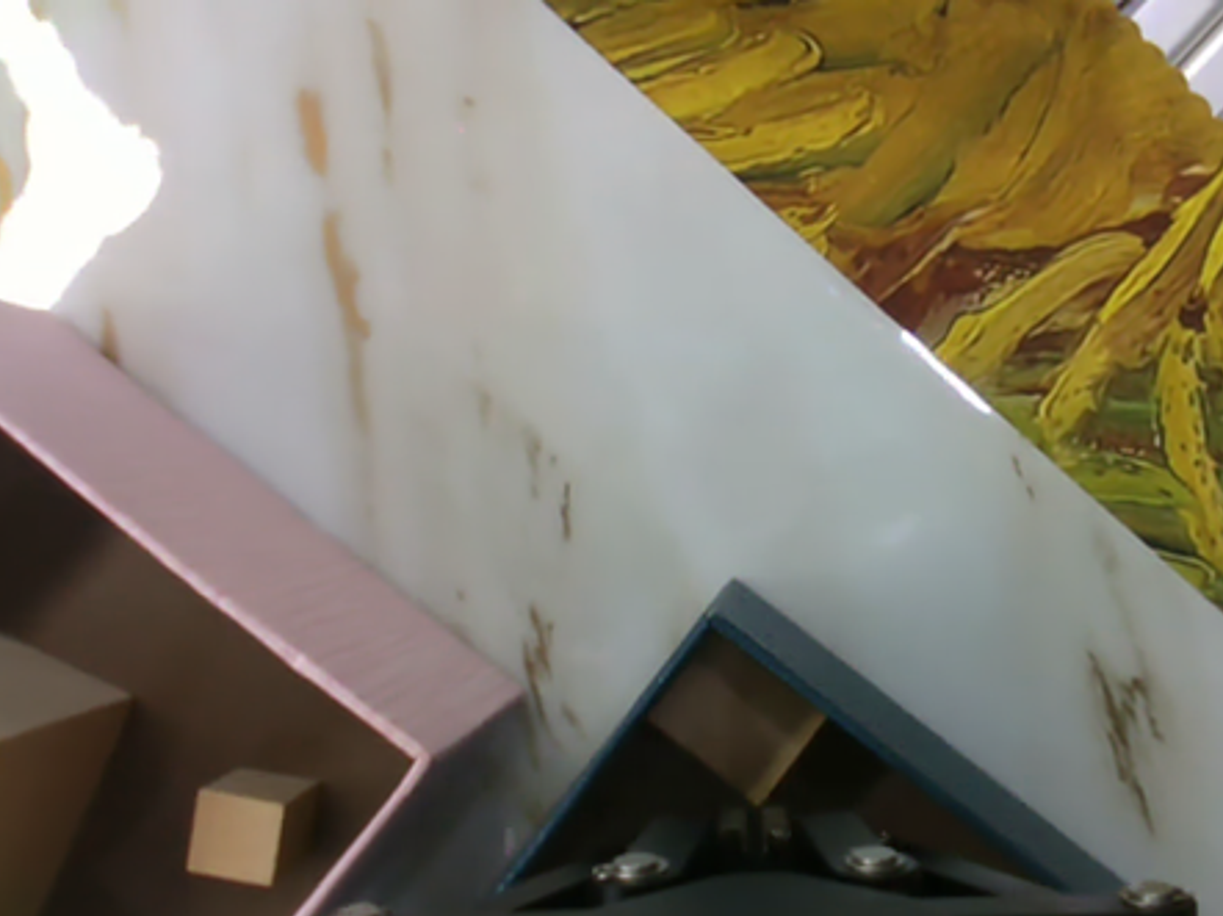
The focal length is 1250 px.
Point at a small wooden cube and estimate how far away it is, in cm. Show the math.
Pixel: (255, 803)
Endpoints: (194, 818), (311, 837)
Span in the image = √((311 - 194)² + (837 - 818)²) = 119 px
Actual span ≈ 2.5 cm
Distance from the camera = focal length · actual span / span in the image = 1250 · 2.5 / 119 = 26.3 cm
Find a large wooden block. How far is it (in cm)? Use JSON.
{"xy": [4, 723], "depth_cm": 25.1}
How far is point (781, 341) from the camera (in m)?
0.293
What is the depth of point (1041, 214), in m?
0.290
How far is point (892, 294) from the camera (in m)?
0.292
